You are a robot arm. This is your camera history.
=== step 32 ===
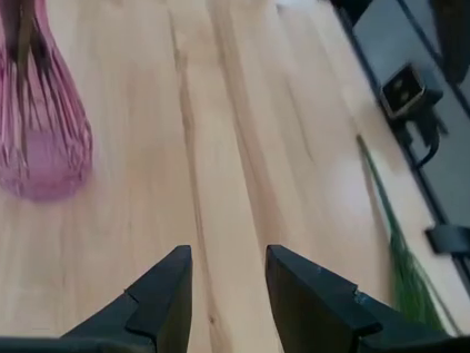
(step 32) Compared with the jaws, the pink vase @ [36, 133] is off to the left.
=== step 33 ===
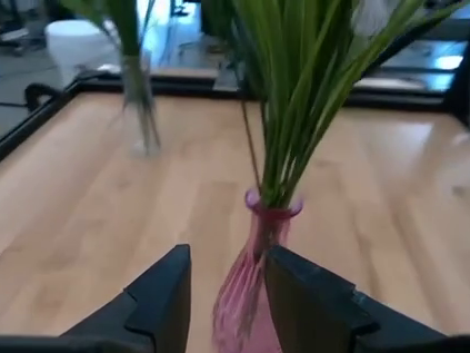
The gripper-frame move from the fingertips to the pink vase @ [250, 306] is 1 inch right, 4 inches down and 5 inches forward.
